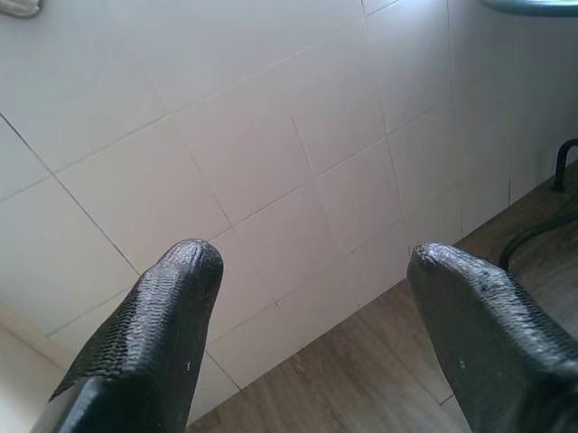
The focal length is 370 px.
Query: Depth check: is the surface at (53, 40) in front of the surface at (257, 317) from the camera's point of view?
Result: yes
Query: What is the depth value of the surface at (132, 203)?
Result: 25.0 inches
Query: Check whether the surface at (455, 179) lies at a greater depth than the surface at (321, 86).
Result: yes
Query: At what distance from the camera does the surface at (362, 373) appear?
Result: 35.0 inches
